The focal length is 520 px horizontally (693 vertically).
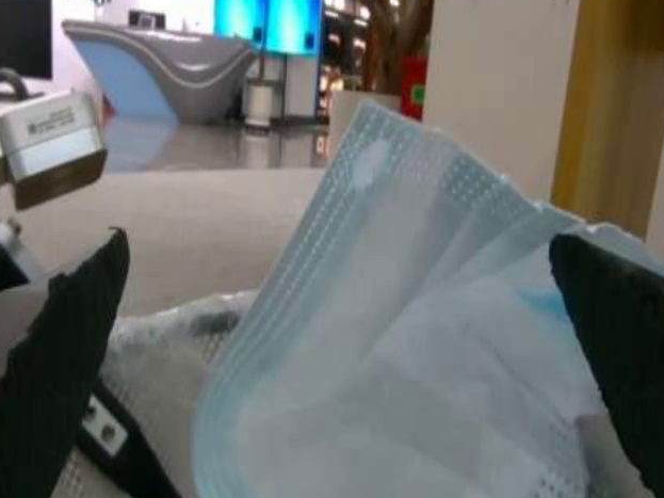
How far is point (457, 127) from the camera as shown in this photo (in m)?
1.352

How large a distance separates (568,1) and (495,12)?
0.169 meters

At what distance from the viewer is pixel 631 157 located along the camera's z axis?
690 mm

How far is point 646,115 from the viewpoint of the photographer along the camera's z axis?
71.5 centimetres

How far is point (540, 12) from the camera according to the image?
1212mm

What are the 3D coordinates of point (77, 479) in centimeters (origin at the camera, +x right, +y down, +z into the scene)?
(-10.7, 7.2, 21.0)

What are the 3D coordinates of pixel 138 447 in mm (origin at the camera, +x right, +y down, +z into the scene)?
(-83, 63, 215)

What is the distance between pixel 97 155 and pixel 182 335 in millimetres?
69

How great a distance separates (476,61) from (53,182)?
1.242 metres

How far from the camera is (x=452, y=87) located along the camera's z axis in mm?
1365

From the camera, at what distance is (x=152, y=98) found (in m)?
5.465

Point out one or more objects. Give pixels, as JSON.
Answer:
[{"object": "blue face mask", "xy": [394, 381]}]

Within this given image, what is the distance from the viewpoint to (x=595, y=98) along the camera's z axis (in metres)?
0.548

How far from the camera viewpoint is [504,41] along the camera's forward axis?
49.97 inches
